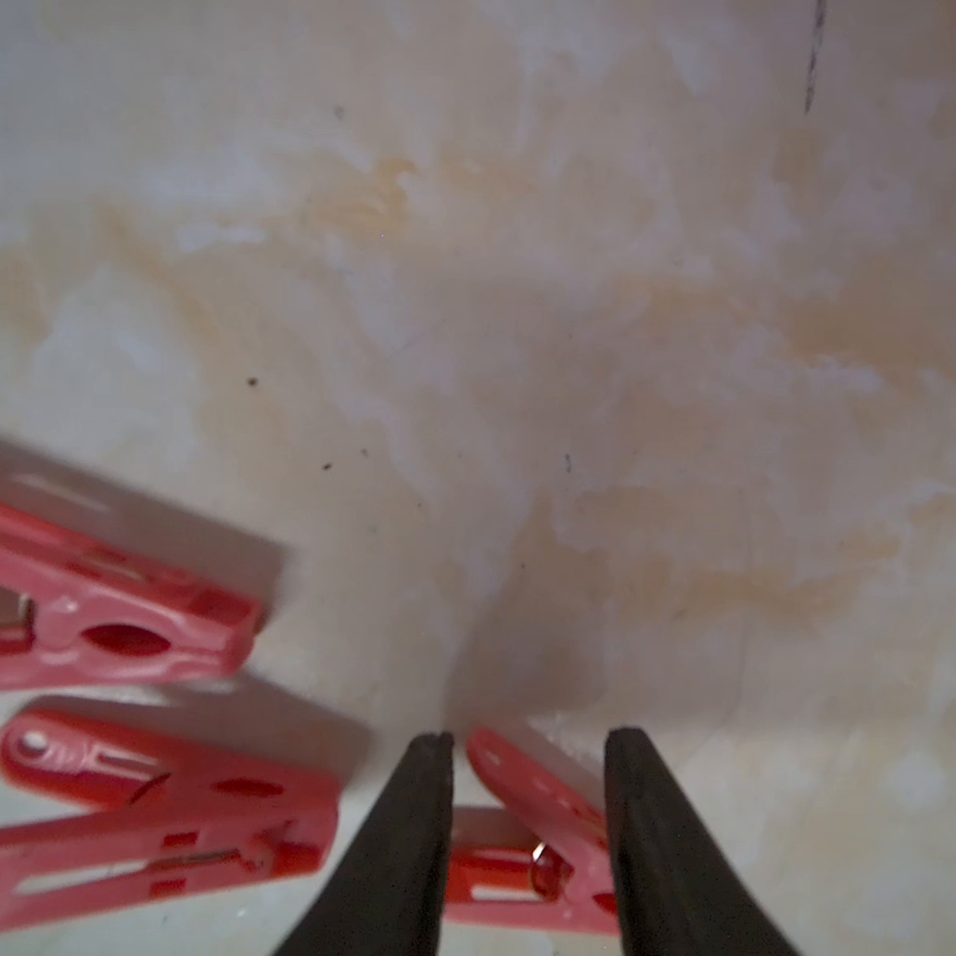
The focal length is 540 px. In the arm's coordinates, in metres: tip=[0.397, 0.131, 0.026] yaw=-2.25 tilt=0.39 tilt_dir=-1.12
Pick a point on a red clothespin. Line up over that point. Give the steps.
Red clothespin: at (530, 785)
Going straight down, the gripper lands at: (532, 729)
Offset right in the image ≈ -0.002 m
Offset up in the image ≈ -0.005 m
Image right, in the arm's axes = (cos(yaw), sin(yaw)) = (cos(-2.25), sin(-2.25)) = (-0.628, -0.778)
Image up, in the arm's axes = (-sin(yaw), cos(yaw)) = (0.778, -0.628)
Move = offset right * image right + offset up * image up = -0.002 * (-0.628, -0.778) + (-0.005) * (0.778, -0.628) = (-0.003, 0.005) m
Goal = tip + move = (0.397, 0.131) + (-0.003, 0.005) = (0.394, 0.136) m
Length of the move = sqrt((-0.003)^2 + 0.005^2) = 0.006 m
Lined up to begin with (within 0.02 m)? 0.006 < 0.02, so yes
